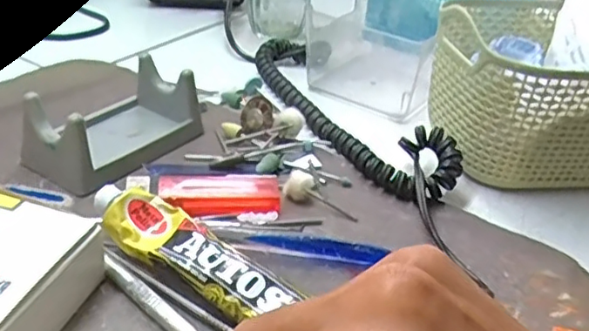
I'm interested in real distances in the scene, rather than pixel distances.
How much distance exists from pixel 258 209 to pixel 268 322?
0.490ft

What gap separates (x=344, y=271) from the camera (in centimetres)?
29.3

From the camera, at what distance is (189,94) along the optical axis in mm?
378

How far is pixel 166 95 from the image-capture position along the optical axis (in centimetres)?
38.4

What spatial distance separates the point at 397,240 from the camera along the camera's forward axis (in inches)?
12.51

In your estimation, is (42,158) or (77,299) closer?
(77,299)

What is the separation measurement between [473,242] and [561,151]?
81 millimetres

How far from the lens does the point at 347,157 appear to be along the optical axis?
378 mm

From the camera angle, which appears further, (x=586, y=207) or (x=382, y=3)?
(x=382, y=3)

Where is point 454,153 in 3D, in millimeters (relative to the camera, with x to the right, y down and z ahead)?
(91, -7, 354)

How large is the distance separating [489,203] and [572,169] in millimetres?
53

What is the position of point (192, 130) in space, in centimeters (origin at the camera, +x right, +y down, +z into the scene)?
(-6.3, -2.2, 38.6)

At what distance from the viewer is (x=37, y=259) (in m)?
0.235

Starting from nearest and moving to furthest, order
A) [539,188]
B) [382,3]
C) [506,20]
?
[539,188], [506,20], [382,3]

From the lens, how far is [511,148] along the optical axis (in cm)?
34.8

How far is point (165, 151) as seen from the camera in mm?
367

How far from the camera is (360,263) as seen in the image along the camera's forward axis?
295 mm

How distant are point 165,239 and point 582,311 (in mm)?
192

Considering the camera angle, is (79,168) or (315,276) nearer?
(315,276)

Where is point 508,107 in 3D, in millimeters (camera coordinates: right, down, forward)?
(116, -31, 336)

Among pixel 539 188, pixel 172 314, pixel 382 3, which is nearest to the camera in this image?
pixel 172 314

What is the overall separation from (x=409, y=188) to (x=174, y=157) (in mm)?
137

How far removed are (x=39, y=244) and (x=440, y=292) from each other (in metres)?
0.160
